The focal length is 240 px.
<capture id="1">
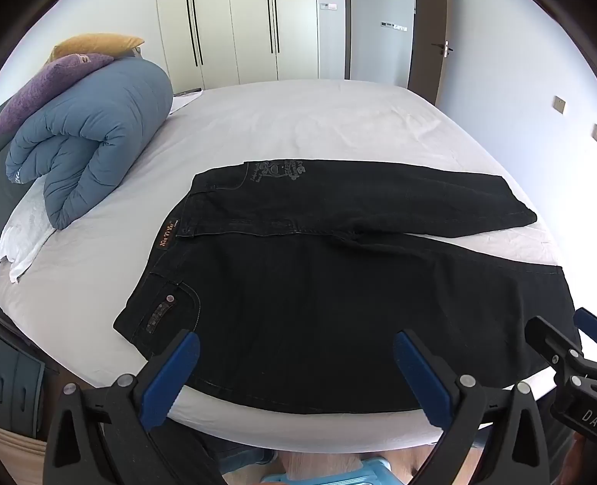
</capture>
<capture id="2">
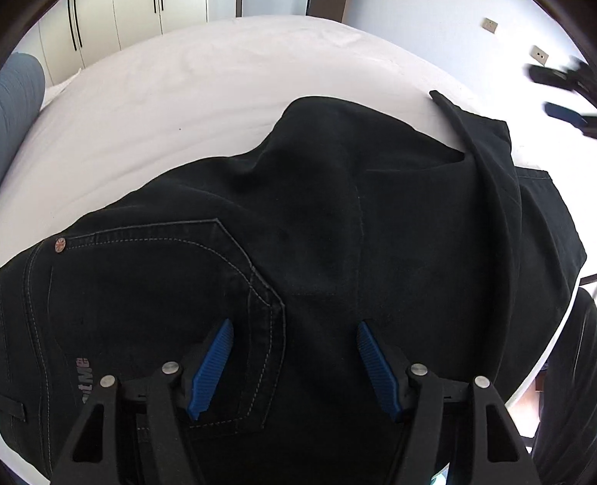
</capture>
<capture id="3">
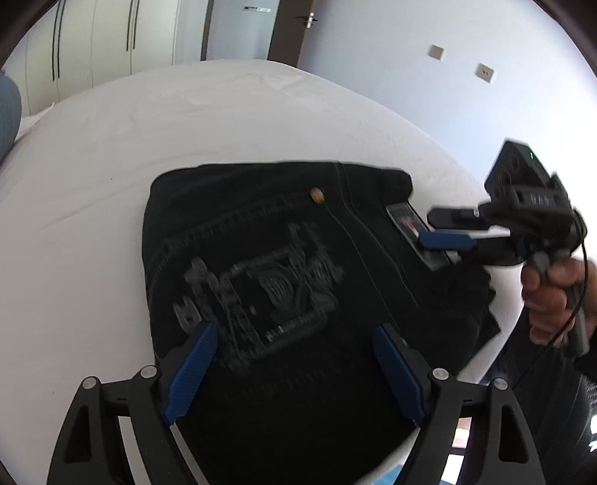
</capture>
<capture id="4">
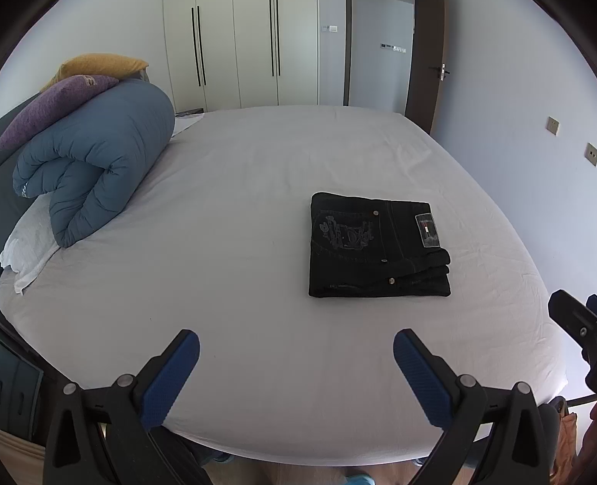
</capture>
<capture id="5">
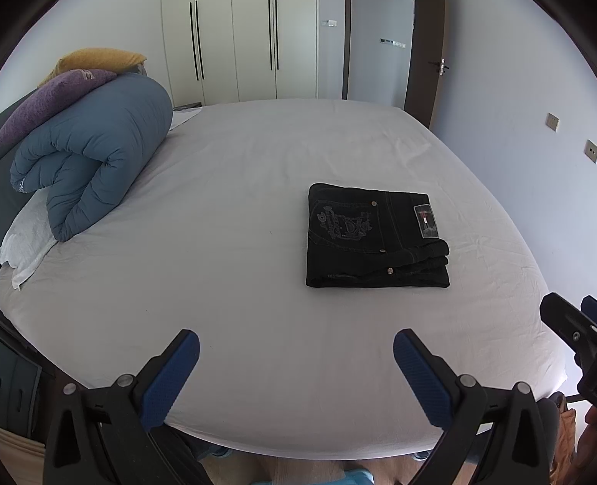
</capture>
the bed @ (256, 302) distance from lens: 0.36 m
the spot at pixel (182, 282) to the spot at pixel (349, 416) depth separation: 0.15 m
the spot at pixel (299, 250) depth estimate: 0.44 m
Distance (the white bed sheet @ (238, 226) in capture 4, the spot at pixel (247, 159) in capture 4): 0.38 m
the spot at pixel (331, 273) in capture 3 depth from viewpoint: 0.14 m
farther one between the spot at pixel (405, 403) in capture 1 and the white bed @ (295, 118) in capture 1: the white bed @ (295, 118) in capture 1
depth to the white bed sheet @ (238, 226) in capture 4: 0.51 m
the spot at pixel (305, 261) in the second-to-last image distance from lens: 0.44 m
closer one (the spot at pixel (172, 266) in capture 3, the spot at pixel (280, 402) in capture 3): the spot at pixel (280, 402) in capture 3
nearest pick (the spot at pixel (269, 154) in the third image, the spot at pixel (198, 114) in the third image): the spot at pixel (269, 154) in the third image
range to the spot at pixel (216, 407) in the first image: 0.18 m
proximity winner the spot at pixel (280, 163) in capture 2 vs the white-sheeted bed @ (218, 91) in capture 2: the spot at pixel (280, 163) in capture 2
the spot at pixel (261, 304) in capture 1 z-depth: 0.25 m
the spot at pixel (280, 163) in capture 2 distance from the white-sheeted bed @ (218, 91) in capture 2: 0.15 m
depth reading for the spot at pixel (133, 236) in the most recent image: 0.47 m
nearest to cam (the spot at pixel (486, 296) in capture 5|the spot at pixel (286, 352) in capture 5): the spot at pixel (286, 352) in capture 5
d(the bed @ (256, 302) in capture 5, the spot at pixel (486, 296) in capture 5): 0.45 m
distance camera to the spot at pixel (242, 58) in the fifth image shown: 2.25 m
